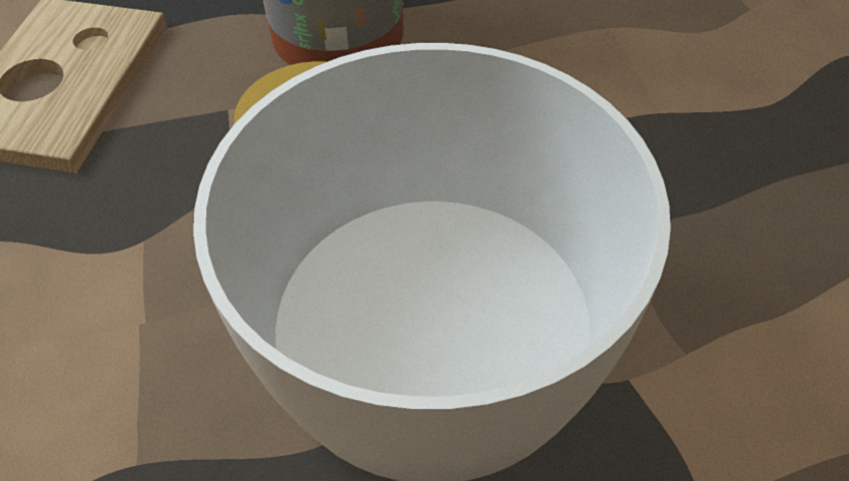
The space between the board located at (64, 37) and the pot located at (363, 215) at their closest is 10.9 cm.
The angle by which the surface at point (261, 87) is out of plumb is 90°.
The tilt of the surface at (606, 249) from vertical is 10°.
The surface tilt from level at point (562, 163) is 81°.
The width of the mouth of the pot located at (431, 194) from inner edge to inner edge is 13.2 cm.
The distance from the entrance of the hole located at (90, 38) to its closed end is 0.5 cm.
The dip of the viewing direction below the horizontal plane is 52°.
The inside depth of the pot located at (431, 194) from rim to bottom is 6.9 cm.
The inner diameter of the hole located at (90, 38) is 1.7 cm.
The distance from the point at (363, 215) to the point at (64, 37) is 18.5 cm.
